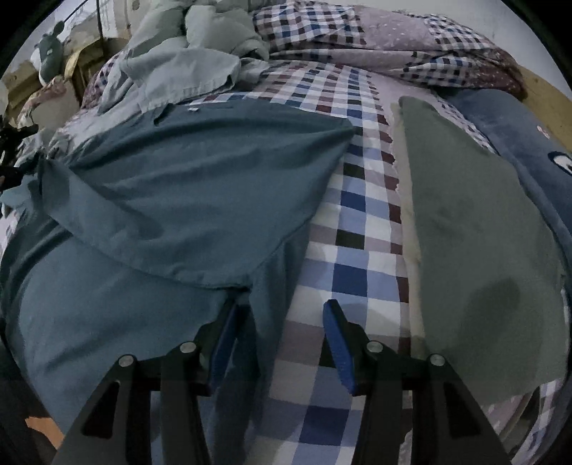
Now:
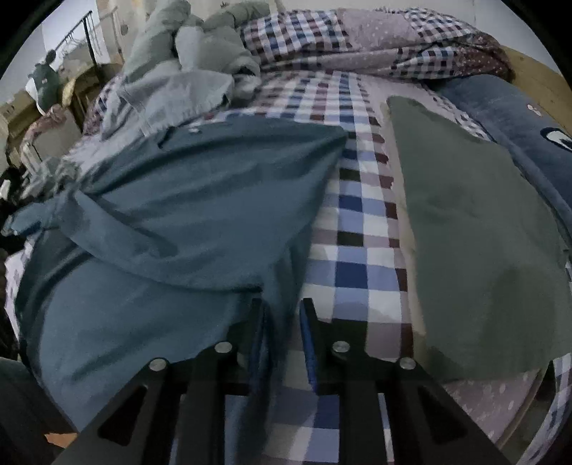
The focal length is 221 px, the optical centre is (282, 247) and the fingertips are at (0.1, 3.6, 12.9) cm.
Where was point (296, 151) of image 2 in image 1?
[299, 140]
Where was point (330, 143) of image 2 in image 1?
[335, 135]
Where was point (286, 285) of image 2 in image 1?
[278, 286]
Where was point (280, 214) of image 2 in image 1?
[277, 205]
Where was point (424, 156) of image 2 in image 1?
[435, 162]
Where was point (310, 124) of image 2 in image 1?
[316, 114]
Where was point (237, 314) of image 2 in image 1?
[218, 314]
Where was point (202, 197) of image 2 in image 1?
[194, 179]
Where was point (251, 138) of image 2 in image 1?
[252, 122]
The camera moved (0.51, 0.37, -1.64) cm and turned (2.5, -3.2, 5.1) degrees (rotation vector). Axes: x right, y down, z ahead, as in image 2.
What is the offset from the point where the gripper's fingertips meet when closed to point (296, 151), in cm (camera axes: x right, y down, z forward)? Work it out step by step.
In image 1: (299, 140)
Lens distortion: small
With the camera's turn undone = (299, 140) rotated by (-2.5, 3.2, -5.1) degrees = (302, 150)
Parallax in x = 302 - 296 = 6 px, too small to triangulate
Depth by eye ≈ 24.4 cm
Right of the camera ≈ 1.7 cm
Down from the camera ≈ -11.4 cm
From the fingertips = (right, down, depth) - fingertips = (1.7, -11.4, 24.4) - (0.1, 3.6, 12.9) = (1.6, -15.0, 11.5) cm
Would the fingertips close on that exact spot? no
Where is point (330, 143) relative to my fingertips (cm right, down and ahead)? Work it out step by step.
In image 1: (335, 135)
Lens distortion: too large to triangulate
Depth by eye ≈ 24.7 cm
Right of the camera ≈ 5.9 cm
Down from the camera ≈ -13.0 cm
From the fingertips = (right, down, depth) - fingertips = (5.9, -13.0, 24.7) - (0.1, 3.6, 12.9) = (5.8, -16.6, 11.8) cm
Would the fingertips close on that exact spot? no
